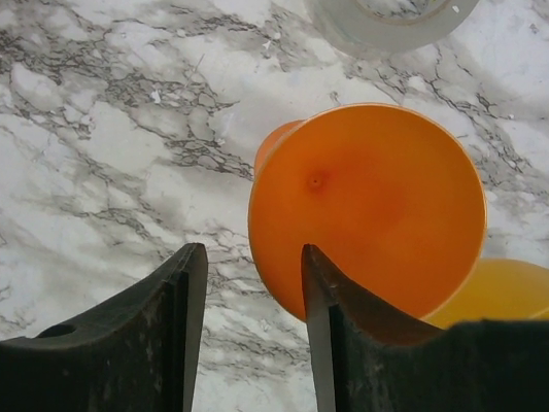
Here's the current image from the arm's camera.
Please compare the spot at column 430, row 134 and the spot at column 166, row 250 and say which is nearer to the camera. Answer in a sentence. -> Looking at the spot at column 430, row 134 and the spot at column 166, row 250, the camera sits closer to the spot at column 430, row 134.
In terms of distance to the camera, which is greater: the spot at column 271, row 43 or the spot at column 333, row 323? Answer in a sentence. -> Checking the spot at column 271, row 43 against the spot at column 333, row 323, the farther from the camera turns out to be the spot at column 271, row 43.
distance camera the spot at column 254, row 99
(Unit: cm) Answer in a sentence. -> Seen from the camera, the spot at column 254, row 99 lies at a depth of 28.9 cm.
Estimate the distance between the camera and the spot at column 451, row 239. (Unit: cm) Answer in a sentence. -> The spot at column 451, row 239 is at a depth of 15.6 cm.
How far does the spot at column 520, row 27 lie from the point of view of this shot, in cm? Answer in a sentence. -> The camera sees the spot at column 520, row 27 at a depth of 29.0 cm.
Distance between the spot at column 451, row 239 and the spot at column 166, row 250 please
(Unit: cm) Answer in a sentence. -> The spot at column 451, row 239 and the spot at column 166, row 250 are 21.5 cm apart.
